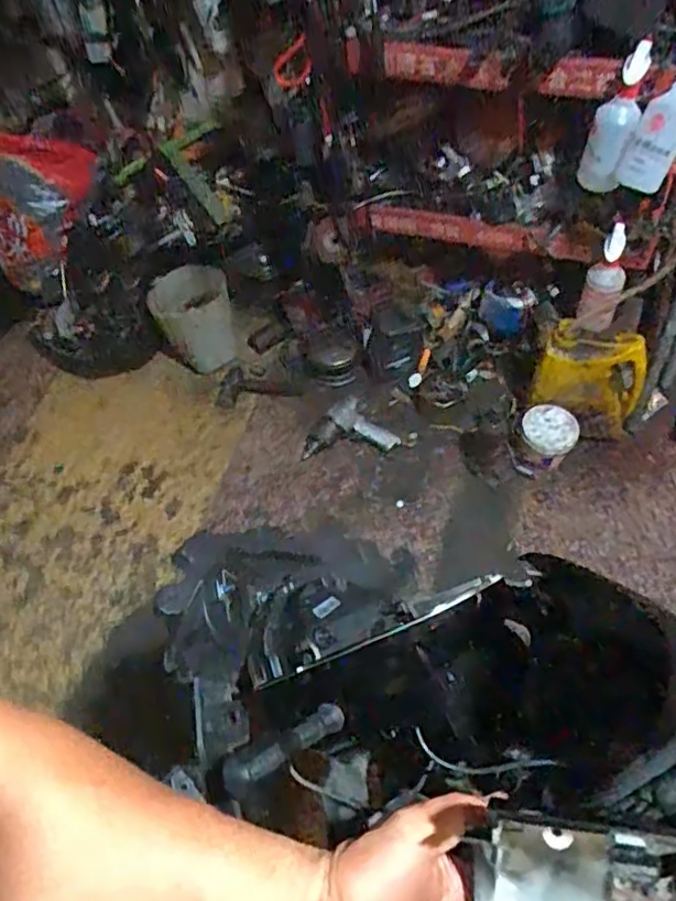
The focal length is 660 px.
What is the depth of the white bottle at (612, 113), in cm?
111.4
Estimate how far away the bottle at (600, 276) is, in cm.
135.1
